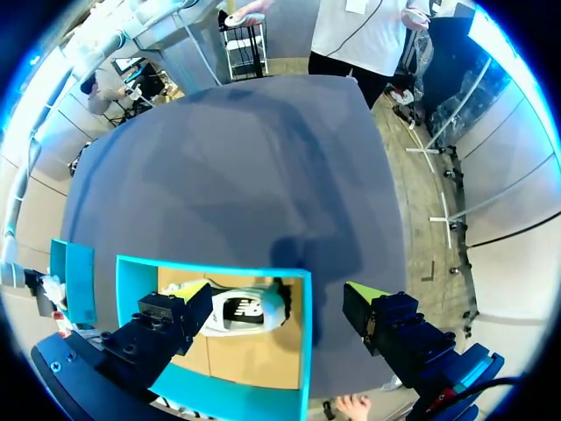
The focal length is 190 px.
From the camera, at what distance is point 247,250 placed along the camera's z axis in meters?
0.385

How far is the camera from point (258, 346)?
1.054 feet

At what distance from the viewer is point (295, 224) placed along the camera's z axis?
39.2cm

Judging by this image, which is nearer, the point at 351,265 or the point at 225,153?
the point at 351,265

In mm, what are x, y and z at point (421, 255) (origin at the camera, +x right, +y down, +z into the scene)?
(1032, 297, 1030)

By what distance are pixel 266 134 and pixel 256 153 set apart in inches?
2.57

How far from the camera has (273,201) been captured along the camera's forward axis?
1.348 feet

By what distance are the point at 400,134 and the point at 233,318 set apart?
1.830 m

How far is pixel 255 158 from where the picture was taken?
448mm

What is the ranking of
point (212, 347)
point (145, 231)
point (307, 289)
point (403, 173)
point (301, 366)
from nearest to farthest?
point (307, 289)
point (301, 366)
point (212, 347)
point (145, 231)
point (403, 173)

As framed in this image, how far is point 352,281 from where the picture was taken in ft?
1.133

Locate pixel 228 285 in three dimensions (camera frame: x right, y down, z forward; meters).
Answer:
(-0.107, 0.150, 0.363)

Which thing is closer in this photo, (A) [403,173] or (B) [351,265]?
(B) [351,265]

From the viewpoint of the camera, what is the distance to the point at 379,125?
53.68 inches

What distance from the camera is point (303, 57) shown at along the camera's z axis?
174.7 centimetres

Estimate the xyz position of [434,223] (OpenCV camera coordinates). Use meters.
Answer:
(1.220, 0.067, 1.076)

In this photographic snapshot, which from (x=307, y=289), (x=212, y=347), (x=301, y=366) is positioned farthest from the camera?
(x=212, y=347)

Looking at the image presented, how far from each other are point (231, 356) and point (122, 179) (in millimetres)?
684

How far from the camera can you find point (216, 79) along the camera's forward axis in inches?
31.99

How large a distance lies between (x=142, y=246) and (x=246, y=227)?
1.053ft

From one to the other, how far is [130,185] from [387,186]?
2.582 feet

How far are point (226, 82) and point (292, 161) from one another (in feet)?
3.112

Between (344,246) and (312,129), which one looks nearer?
(344,246)
